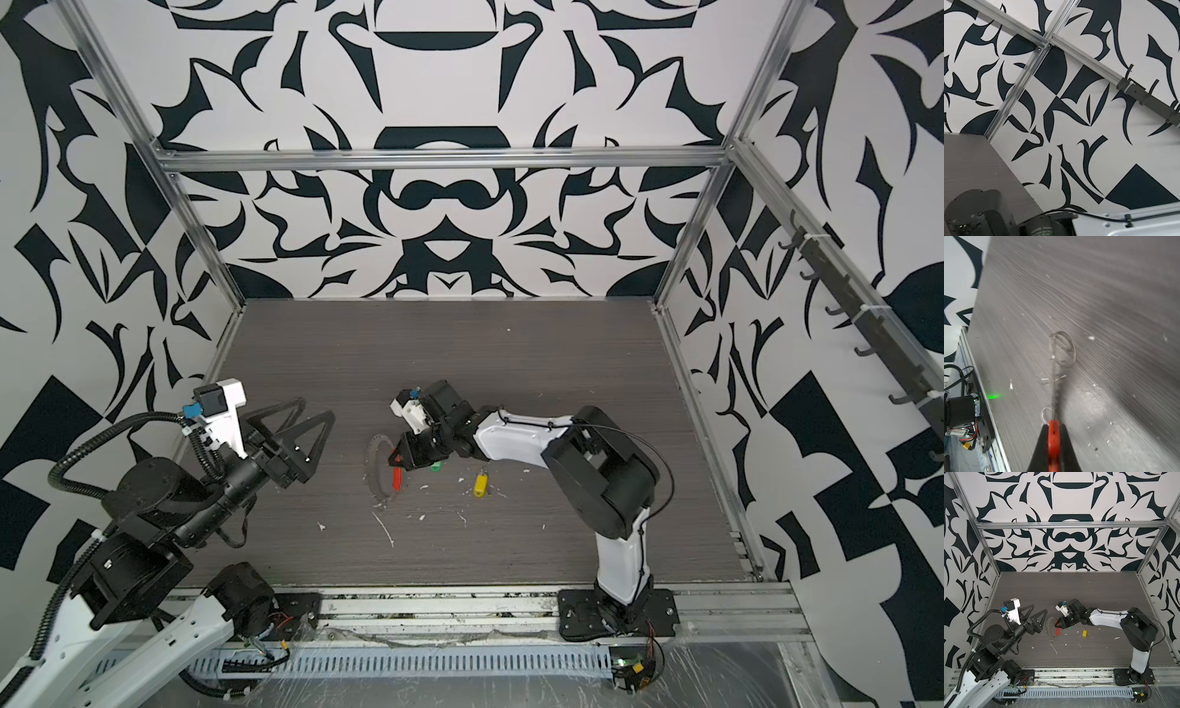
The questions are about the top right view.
closer to camera: the spot at <1023, 165> or the spot at <1167, 119>?
the spot at <1167, 119>
Give the depth of the spot at <1120, 155> relative to the camera. (Unit: inches)
33.8 inches
I want to know how far the spot at <1133, 69> is from the camera. (Unit: inches)
34.3 inches
Can you estimate how far the spot at <1039, 153> is from the spot at <1142, 7> (inches)?
21.2 inches
What's the length of the vector from the spot at <1023, 165> to the spot at <1089, 82> (inches)?
14.5 inches
Is the spot at <1089, 82> less than 50 inches out from the lens?
yes
